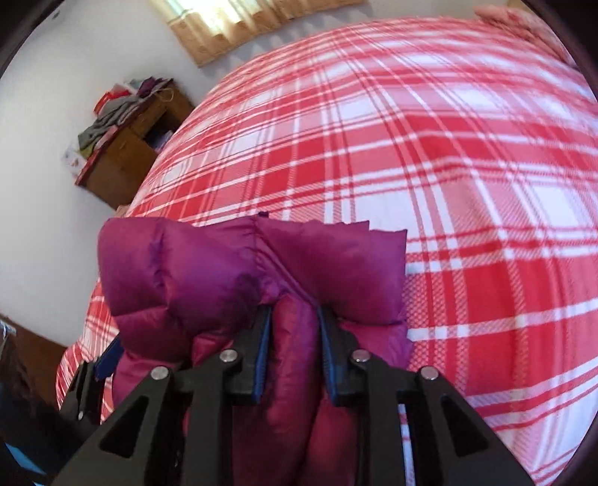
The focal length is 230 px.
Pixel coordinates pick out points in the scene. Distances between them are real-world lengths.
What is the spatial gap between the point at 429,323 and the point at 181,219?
0.300 meters

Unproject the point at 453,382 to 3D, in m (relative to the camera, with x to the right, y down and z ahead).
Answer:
(0.091, 0.071, 0.090)

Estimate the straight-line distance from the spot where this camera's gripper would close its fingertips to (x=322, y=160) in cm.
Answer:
15.9

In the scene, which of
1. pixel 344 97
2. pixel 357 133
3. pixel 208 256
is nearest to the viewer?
pixel 208 256

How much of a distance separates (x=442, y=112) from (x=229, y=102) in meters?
0.502

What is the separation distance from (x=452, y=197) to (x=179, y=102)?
233.1 cm

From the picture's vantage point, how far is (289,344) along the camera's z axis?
0.094 m

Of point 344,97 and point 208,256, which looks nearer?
point 208,256

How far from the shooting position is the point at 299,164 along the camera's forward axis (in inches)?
8.88

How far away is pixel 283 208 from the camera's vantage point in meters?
0.206

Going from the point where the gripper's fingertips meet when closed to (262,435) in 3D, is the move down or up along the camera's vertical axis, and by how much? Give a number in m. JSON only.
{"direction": "down", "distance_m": 0.041}

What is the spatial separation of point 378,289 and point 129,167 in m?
1.706

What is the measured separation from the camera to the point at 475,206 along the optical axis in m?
0.125

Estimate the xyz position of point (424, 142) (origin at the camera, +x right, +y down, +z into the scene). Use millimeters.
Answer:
(124, -105, 169)

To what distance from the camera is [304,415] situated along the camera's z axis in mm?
80

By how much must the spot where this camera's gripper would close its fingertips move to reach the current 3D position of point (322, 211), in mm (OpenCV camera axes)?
(24, -73, 56)

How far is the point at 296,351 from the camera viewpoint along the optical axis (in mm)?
93

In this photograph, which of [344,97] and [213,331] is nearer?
[213,331]

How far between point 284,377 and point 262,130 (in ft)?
1.051

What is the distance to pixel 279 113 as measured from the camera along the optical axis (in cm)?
31.0

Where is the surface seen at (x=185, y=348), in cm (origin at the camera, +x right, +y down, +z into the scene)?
(-6.2, 5.5, 11.7)

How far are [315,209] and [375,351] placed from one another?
128 millimetres

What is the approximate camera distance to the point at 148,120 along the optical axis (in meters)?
1.332

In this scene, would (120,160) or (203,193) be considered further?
(120,160)

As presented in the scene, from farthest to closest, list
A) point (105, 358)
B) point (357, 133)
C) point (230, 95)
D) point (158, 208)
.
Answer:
point (230, 95) → point (158, 208) → point (357, 133) → point (105, 358)

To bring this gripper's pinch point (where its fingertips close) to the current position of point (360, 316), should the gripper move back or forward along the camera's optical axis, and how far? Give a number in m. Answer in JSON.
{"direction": "back", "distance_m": 0.026}

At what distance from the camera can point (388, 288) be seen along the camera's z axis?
0.318 ft
